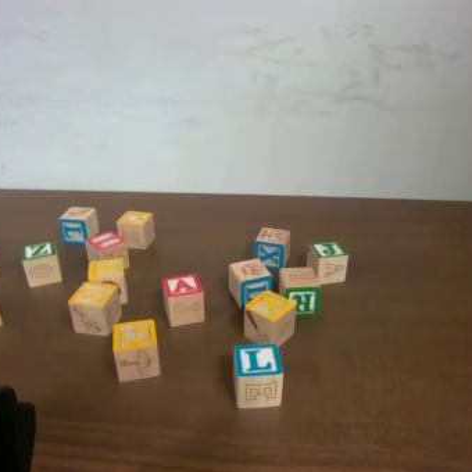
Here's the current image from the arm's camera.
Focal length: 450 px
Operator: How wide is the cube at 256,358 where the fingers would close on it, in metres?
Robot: 0.031
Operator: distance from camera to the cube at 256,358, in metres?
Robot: 0.302
